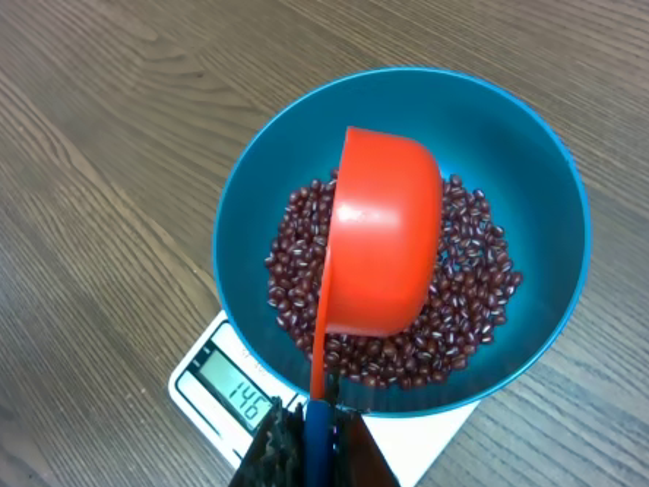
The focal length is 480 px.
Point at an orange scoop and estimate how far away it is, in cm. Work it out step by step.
Location: (385, 236)
Edge pixels: (327, 261), (431, 278)
Span in the image = √((431 − 327)² + (278 − 261)²) = 105 px
Real span ≈ 2.9 cm
Distance from the camera = focal length × real span ÷ span in the image = 480 × 2.9 ÷ 105 = 13.3 cm
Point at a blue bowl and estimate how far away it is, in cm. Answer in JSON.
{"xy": [551, 192], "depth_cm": 21.8}
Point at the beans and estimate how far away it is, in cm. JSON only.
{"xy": [472, 315], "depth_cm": 24.5}
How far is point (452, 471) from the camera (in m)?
0.268
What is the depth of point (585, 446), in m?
0.259
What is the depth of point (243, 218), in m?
0.250
